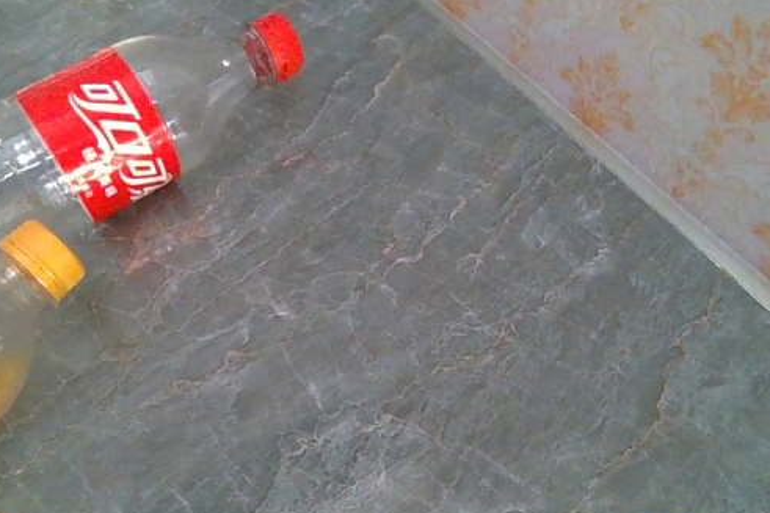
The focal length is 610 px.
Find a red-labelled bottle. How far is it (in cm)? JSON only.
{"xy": [61, 154], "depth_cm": 24.4}
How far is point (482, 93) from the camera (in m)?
0.319
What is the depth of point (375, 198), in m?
0.287
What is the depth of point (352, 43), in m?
0.348
